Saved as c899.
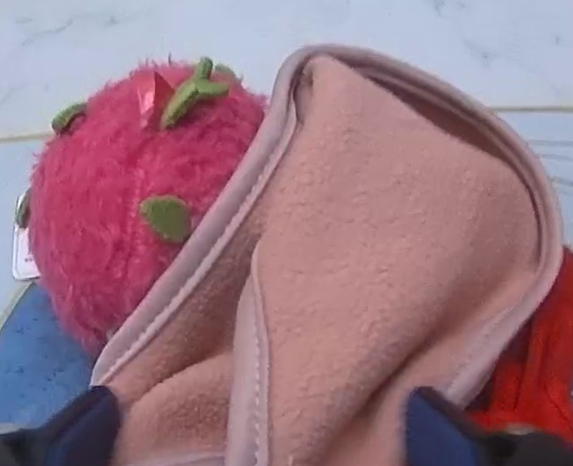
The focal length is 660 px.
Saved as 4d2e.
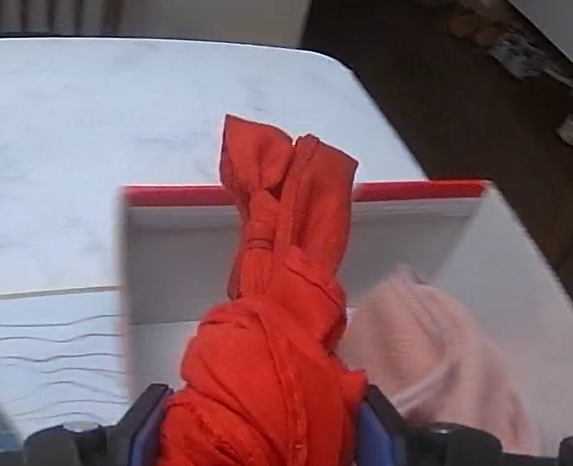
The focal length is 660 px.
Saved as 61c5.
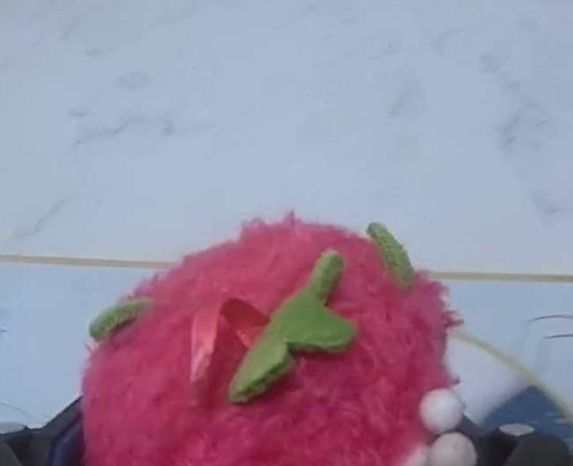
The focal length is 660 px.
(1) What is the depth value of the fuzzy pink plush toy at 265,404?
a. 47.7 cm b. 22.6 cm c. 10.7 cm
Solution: c. 10.7 cm
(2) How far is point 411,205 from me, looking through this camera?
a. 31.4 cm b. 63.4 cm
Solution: a. 31.4 cm
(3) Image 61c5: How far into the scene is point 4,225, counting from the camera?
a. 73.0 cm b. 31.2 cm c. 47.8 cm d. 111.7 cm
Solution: b. 31.2 cm
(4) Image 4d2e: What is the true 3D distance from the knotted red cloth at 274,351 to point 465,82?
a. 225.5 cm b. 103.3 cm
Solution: a. 225.5 cm
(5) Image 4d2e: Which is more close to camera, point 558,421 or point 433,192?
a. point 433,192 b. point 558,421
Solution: b. point 558,421
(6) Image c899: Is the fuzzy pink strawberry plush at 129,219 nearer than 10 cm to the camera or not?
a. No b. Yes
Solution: a. No
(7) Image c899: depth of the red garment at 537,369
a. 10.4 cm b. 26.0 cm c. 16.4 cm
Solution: c. 16.4 cm
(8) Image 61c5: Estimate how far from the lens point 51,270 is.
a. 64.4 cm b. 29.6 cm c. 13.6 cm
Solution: b. 29.6 cm
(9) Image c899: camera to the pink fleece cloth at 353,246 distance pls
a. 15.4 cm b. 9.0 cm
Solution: a. 15.4 cm
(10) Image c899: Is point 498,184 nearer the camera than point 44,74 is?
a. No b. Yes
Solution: b. Yes
